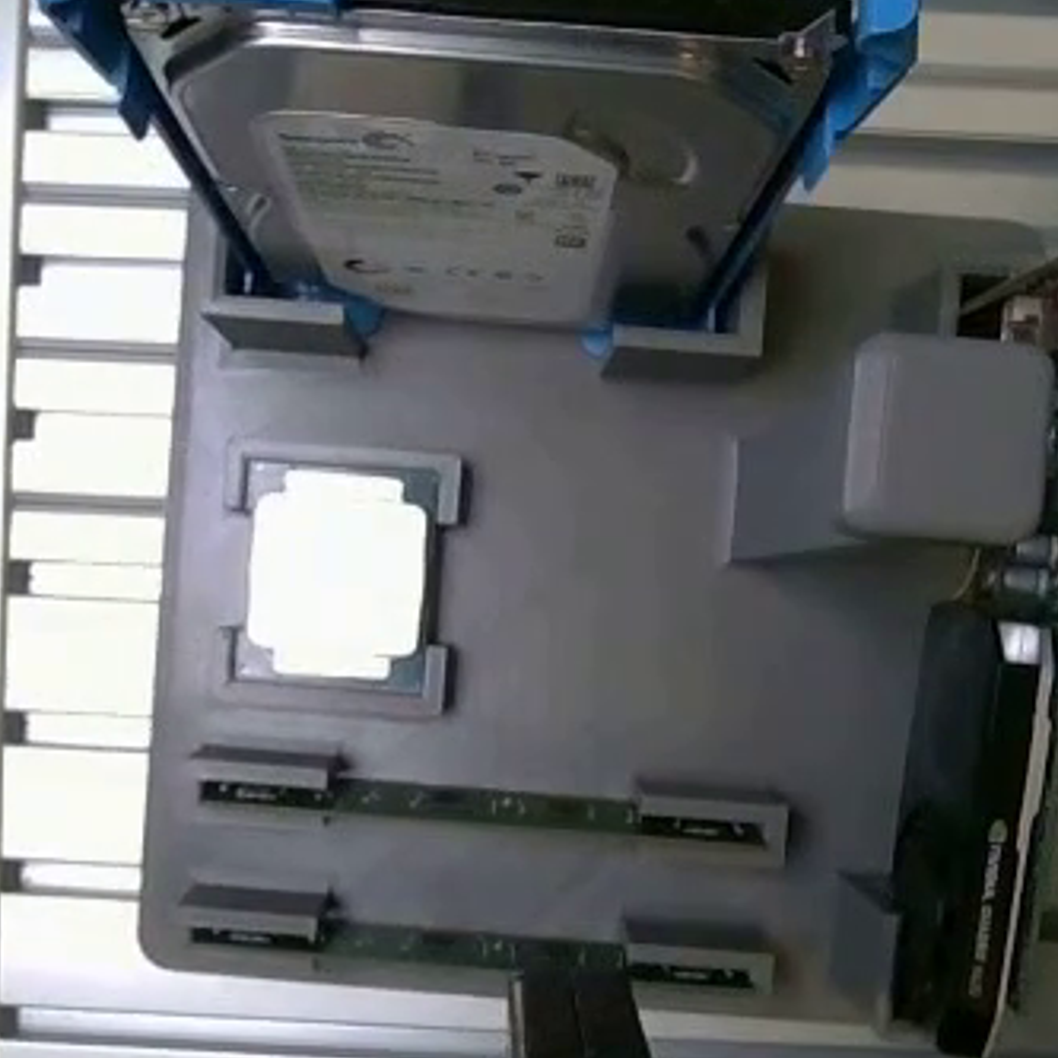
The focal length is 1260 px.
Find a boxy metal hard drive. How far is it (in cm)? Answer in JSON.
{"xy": [449, 112], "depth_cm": 19.0}
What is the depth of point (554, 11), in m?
0.167
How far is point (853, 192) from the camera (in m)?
0.318
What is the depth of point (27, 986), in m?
0.333
